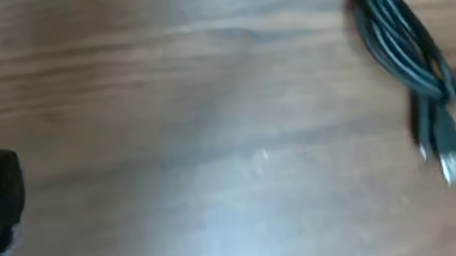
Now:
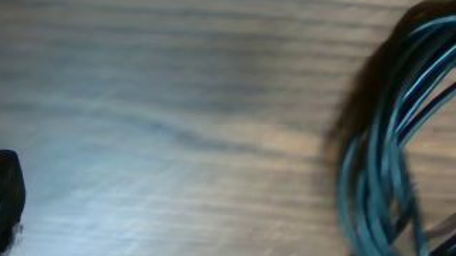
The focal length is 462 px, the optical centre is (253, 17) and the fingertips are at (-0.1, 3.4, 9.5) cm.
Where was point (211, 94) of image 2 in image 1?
[255, 2]
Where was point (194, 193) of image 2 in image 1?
[271, 73]
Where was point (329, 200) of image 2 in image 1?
[368, 56]
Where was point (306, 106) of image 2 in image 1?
out of view
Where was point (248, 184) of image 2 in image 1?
[307, 58]
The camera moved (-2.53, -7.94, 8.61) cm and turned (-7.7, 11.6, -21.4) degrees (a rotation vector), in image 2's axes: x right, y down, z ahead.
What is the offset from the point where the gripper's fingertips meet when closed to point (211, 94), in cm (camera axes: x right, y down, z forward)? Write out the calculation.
Match in image 1: (255, 2)
Lens distortion: small
Corrected for the turn = (255, 2) rotated by (7.7, -11.6, 21.4) degrees = (179, -76)
Disparity in y = -76 − 94 = -170 px
Pixels from centre = -76 − 17 = -93 px
Depth = (focal length × move down − pixels from centre × move ahead) ÷ disparity = (462 × (-7.94) − (-93) × 8.61) ÷ (-170) = (-3668.28 − (-800.73)) ÷ (-170) = -2867.55 ÷ (-170) = 16.9 cm
Right of the camera = (x − centre x) × depth ÷ focal length = (211 − 253) × 16.9 ÷ 462 = -1.5 cm
Down from the camera = (y − centre y) × depth ÷ focal length = (94 − 17) × 16.9 ÷ 462 = 2.8 cm
From the fingertips = (right, down, depth) − fingertips = (-1.5, 2.8, 16.9) − (-0.1, 3.4, 9.5) = (-1.4, -0.6, 7.4) cm
Between the fingers? no
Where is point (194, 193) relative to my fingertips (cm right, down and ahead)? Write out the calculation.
Match in image 1: (271, 73)
Lens distortion: small
Corrected for the turn = (271, 73) rotated by (7.7, -11.6, 21.4) degrees = (169, -2)
Disparity in y = -2 − 193 = -195 px
Pixels from centre = -2 − 17 = -19 px
Depth = (focal length × move down − pixels from centre × move ahead) ÷ disparity = (462 × (-7.94) − (-19) × 8.61) ÷ (-195) = (-3668.28 − (-163.59)) ÷ (-195) = -3504.69 ÷ (-195) = 18.0 cm
Right of the camera = (x − centre x) × depth ÷ focal length = (194 − 253) × 18.0 ÷ 462 = -2.3 cm
Down from the camera = (y − centre y) × depth ÷ focal length = (193 − 17) × 18.0 ÷ 462 = 6.9 cm
From the fingertips = (right, down, depth) − fingertips = (-2.3, 6.9, 18.0) − (-0.1, 3.4, 9.5) = (-2.2, 3.5, 8.5) cm
Between the fingers? no
